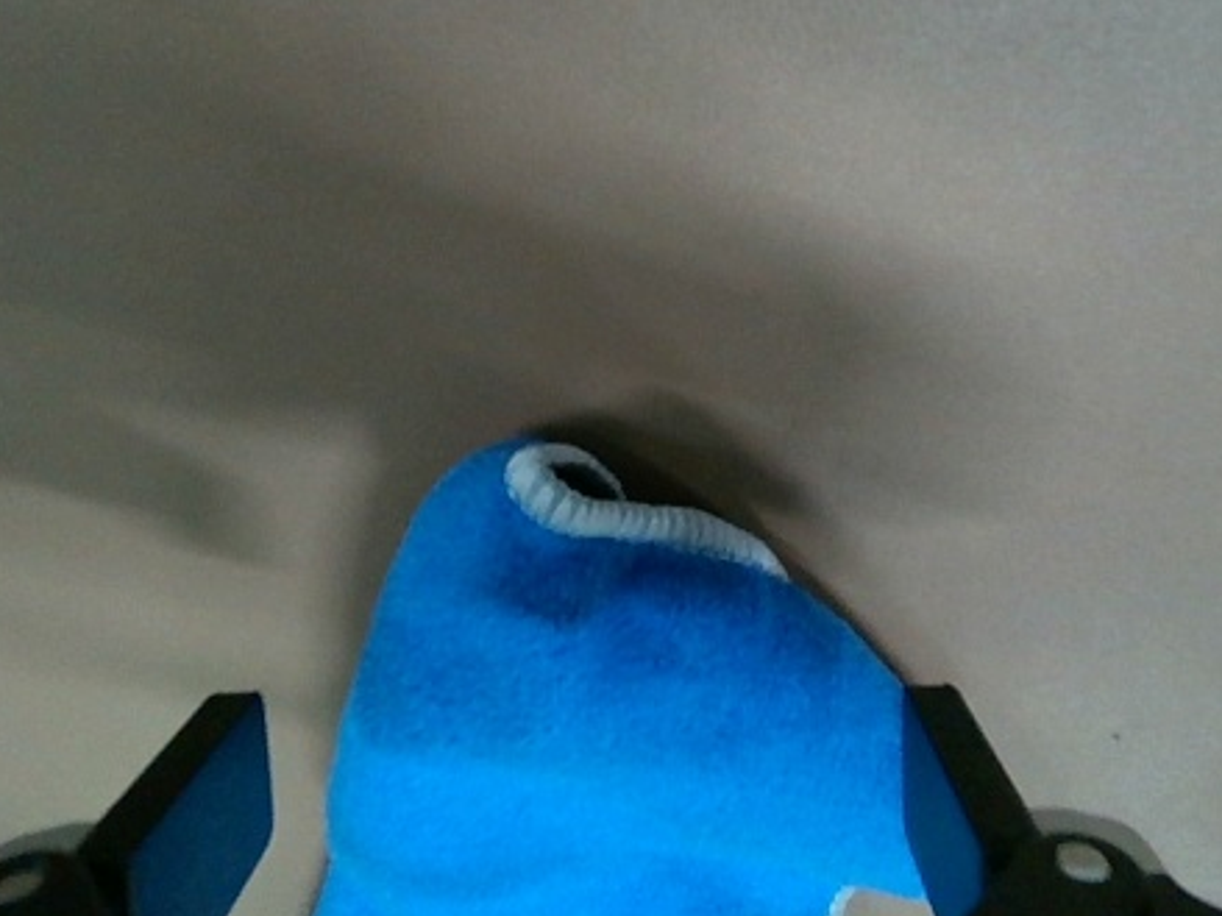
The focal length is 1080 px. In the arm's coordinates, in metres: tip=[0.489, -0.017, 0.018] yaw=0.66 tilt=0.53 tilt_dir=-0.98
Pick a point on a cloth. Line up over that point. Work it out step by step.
Cloth: at (602, 750)
Where the gripper would land: (590, 702)
Gap right in the picture ≈ 0.003 m
Gap up in the picture ≈ 0.007 m, after correcting for the viewing angle (in raw pixels, the point is below the landing spot)
Picture right, in the arm's axes = (cos(yaw), sin(yaw)) = (cos(0.66), sin(0.66)) = (0.790, 0.613)
Picture up, in the arm's axes = (-sin(yaw), cos(yaw)) = (-0.613, 0.790)
Move = gap right × picture right + gap up × picture up = 0.003 × (0.790, 0.613) + 0.007 × (-0.613, 0.790) = (-0.002, 0.007) m
Target = tip + move = (0.489, -0.017) + (-0.002, 0.007) = (0.487, -0.010) m
Length of the move = √((-0.002)² + 0.007²) = 0.007 m
Already lined up (within 0.02 m)? 0.007 < 0.02, so yes
